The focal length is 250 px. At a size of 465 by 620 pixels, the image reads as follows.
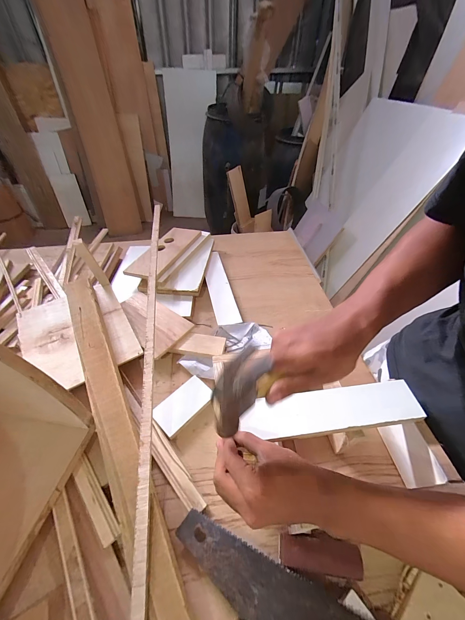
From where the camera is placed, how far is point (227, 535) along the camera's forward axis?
35.3 centimetres

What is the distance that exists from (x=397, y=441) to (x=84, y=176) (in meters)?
2.868

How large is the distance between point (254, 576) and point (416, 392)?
35.8 centimetres

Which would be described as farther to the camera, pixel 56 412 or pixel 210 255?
pixel 210 255

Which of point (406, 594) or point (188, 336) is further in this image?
point (188, 336)

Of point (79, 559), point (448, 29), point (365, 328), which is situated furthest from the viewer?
point (448, 29)

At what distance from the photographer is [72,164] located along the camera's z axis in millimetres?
2216

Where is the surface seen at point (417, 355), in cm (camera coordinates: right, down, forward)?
(32.1, 7.9, 43.7)

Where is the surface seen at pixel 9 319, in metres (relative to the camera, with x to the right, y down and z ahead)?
(-0.554, 0.025, 0.624)

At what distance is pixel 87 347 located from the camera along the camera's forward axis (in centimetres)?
50.9

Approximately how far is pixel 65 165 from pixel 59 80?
697mm

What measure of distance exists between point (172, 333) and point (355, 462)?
0.439m

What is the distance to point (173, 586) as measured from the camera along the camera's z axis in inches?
11.96

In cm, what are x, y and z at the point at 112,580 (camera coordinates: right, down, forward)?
(-15.9, 35.9, 33.3)

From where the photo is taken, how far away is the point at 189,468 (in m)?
0.425

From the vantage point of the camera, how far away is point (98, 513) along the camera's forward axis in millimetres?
366

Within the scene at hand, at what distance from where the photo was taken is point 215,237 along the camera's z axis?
3.050 feet

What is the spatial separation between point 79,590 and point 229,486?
23.4cm

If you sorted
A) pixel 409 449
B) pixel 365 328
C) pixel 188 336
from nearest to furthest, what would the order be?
pixel 365 328
pixel 409 449
pixel 188 336

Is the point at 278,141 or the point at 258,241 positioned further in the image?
the point at 278,141

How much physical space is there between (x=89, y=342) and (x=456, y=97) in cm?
167.8

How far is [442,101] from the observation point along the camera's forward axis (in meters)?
1.113

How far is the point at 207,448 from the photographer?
0.444m
